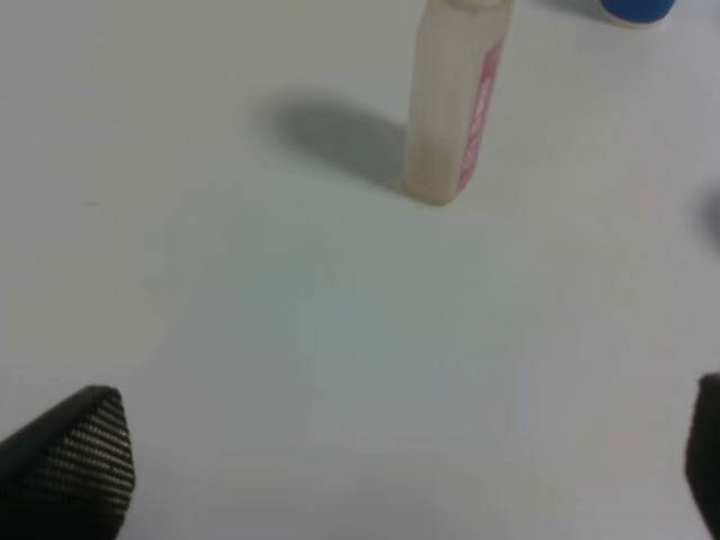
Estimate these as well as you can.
### Give me the depth of point (676, 51).
1: 86.7cm
2: 162.5cm
3: 46.2cm
3: 46.2cm

### Which is at a greater distance from the camera, point (380, 507) or point (639, 216)?
1: point (639, 216)
2: point (380, 507)
1: point (639, 216)

### So how far away from us is point (512, 250) in this picture?
1: 17.1cm
2: 34.7cm
3: 8.4cm
2: 34.7cm

### Say how far point (639, 216) is from point (676, 51).
1: 28.3cm
2: 16.7cm
2: 16.7cm

### Give me the depth of point (617, 459).
1: 90.8cm
2: 27.5cm
3: 50.0cm
4: 164.8cm
2: 27.5cm

